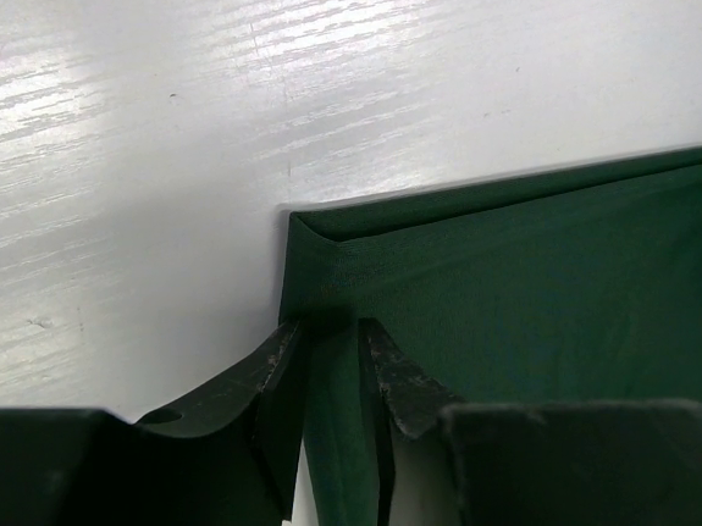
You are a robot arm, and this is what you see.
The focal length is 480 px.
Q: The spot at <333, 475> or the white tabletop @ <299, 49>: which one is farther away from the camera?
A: The spot at <333, 475>
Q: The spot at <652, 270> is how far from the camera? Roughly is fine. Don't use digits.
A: Twenty-one centimetres
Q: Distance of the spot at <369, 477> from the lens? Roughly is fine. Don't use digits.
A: Nineteen centimetres
